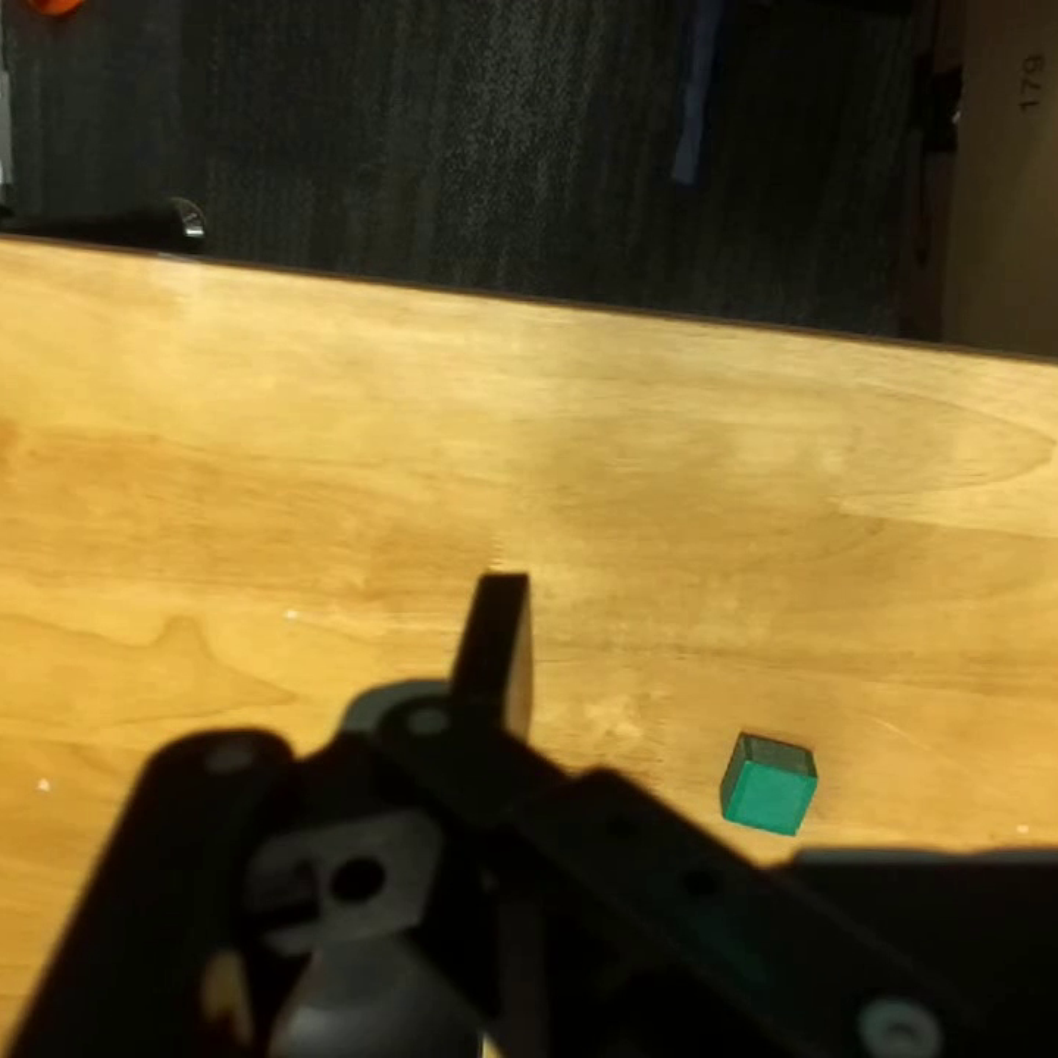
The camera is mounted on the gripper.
Say the depth of the green block near (769, 781). (Unit: mm)

477 millimetres

will need to grip the green block near (769, 781), how wide is it
(Unit: mm)

39 millimetres

